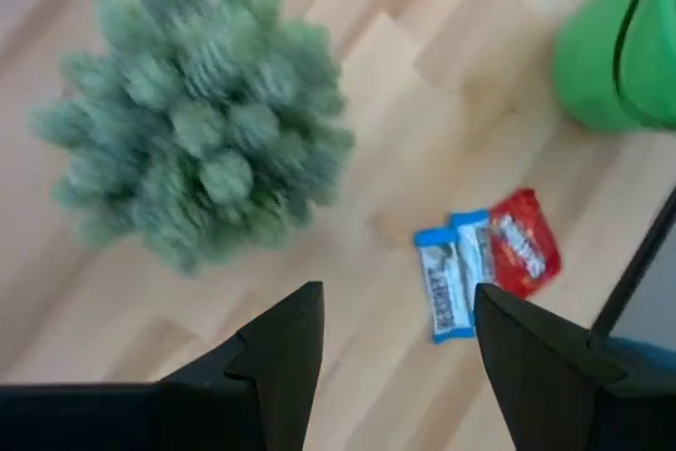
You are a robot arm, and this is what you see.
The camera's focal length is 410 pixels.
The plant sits 0.105 metres from the gripper's fingertips.
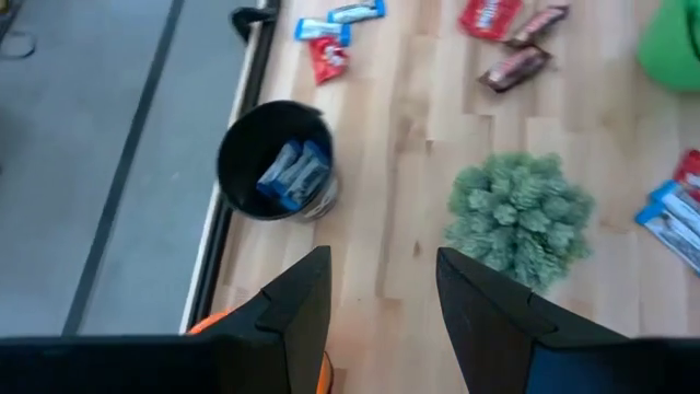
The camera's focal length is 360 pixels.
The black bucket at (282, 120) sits 0.388 metres from the gripper's fingertips.
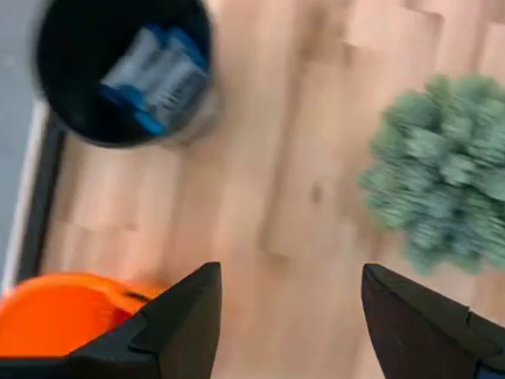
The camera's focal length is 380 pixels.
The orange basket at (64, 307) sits 0.293 metres from the gripper's fingertips.
